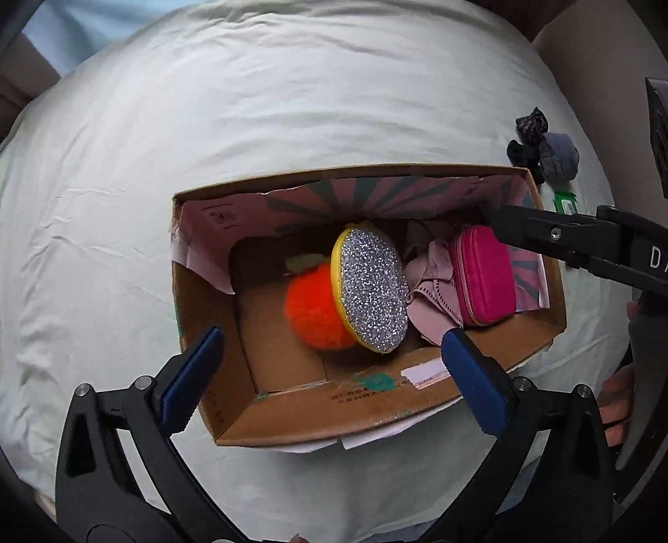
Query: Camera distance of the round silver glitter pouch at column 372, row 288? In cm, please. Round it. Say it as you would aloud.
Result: Eighteen centimetres.
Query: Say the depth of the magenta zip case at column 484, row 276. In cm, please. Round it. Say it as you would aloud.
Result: Twenty-one centimetres.
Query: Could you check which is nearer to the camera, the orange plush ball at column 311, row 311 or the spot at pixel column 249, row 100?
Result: The orange plush ball at column 311, row 311.
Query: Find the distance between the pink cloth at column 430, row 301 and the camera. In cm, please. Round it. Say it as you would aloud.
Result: Twenty-two centimetres.
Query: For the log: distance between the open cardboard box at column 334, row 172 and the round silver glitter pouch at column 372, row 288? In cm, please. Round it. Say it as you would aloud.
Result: Nine centimetres.
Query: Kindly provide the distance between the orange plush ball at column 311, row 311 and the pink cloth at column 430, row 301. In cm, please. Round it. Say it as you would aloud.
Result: Eleven centimetres.
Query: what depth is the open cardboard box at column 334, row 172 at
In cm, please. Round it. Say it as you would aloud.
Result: Sixteen centimetres.
